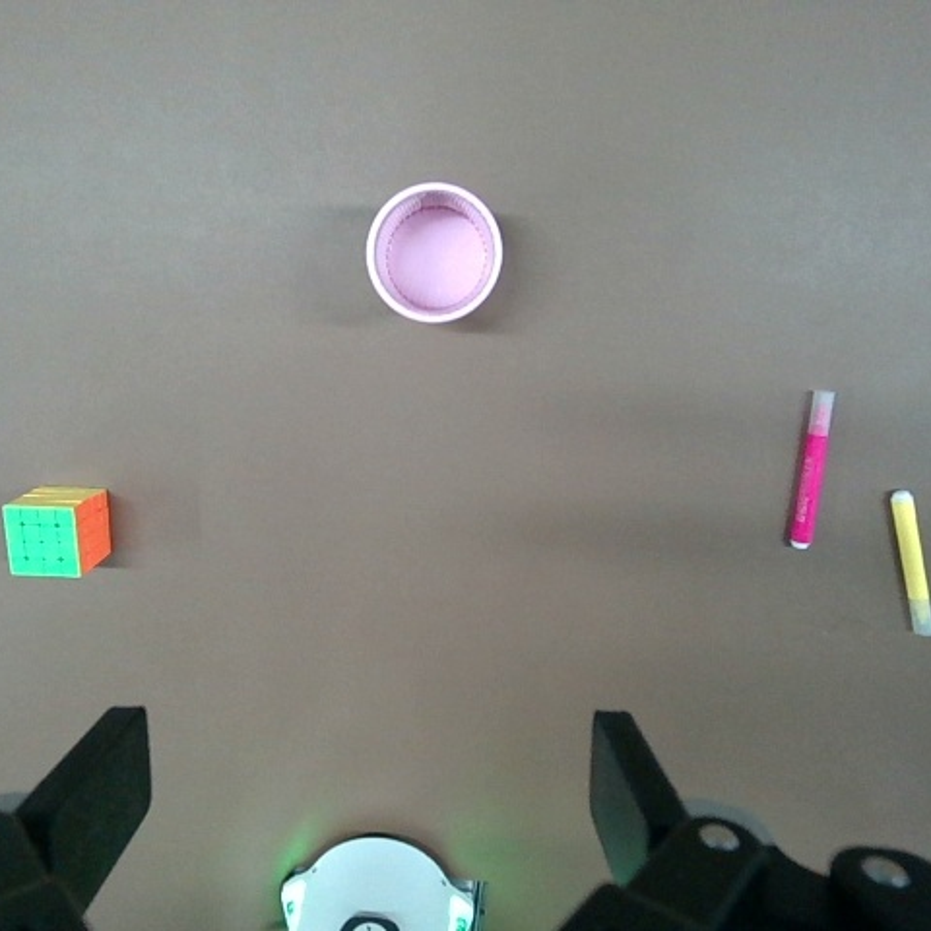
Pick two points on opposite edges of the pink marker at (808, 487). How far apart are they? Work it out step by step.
Real size ≈ 13.0 cm
Edges: (799, 548), (824, 391)
Apparent size = √((824 - 799)² + (548 - 391)²) = 159 px
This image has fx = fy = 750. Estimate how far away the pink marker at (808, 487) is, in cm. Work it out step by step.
Depth = focal length · real size / apparent size = 750 · 13.0 / 159 = 61.3 cm
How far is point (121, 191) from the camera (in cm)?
58.4
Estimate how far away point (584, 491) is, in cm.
62.5
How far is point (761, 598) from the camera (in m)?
0.64
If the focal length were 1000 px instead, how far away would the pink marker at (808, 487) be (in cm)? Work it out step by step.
Depth = focal length · real size / apparent size = 1000 · 13.0 / 159 = 81.8 cm
